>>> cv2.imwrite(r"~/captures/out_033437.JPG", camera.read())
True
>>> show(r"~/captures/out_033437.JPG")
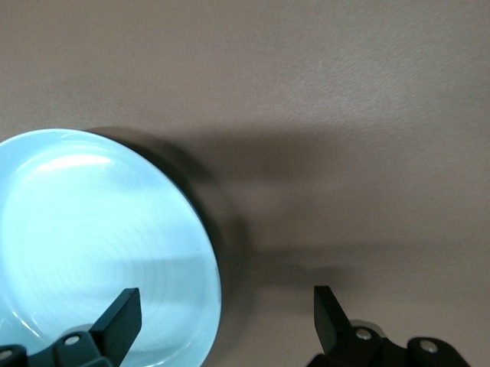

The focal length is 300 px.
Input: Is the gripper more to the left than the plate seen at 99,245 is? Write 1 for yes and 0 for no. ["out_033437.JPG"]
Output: 0
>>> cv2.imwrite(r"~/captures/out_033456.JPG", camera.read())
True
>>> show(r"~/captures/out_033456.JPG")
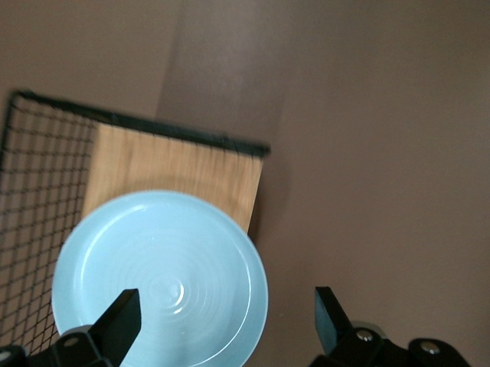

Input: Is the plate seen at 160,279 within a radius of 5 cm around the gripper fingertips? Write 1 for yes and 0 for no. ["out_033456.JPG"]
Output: 0
